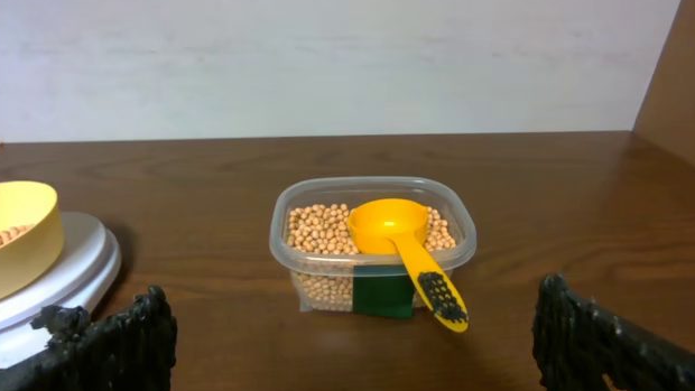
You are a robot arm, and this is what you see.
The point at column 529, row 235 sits 16 in from the camera.
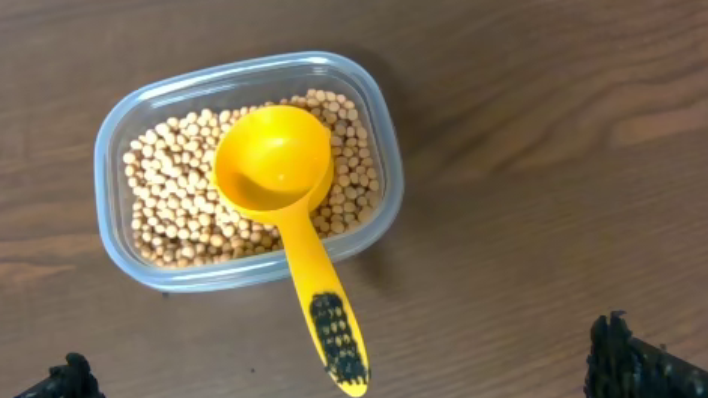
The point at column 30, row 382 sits 11 in from the camera.
